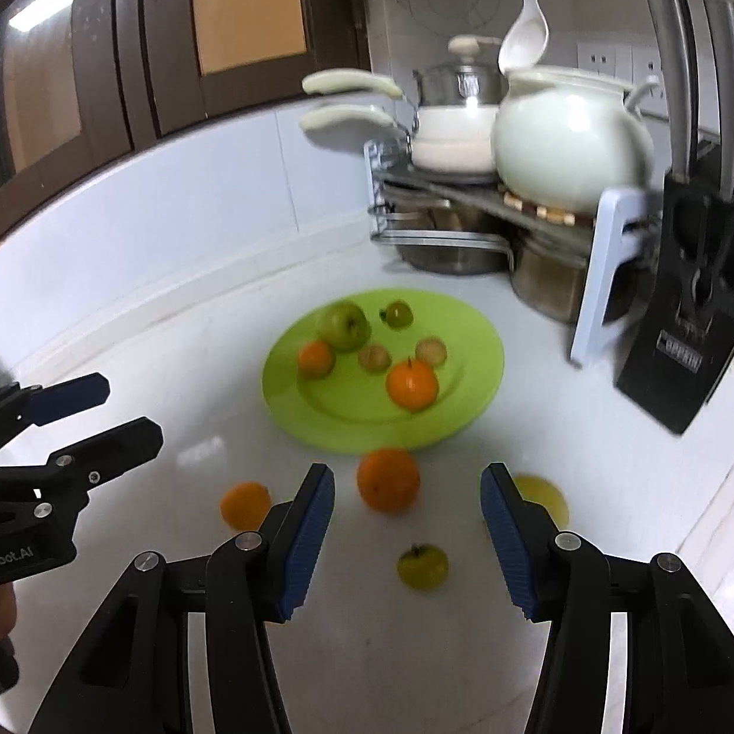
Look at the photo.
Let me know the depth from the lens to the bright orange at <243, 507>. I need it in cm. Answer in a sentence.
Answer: From where the picture was taken, the bright orange at <243, 507> is about 21.4 centimeters away.
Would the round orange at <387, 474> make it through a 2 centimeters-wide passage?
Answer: No
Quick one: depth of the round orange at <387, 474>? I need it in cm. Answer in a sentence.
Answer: The distance between the lens and the round orange at <387, 474> is 21.7 centimeters.
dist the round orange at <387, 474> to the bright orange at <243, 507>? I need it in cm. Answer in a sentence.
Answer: A straight line from the round orange at <387, 474> to the bright orange at <243, 507> would be 10.2 centimeters long.
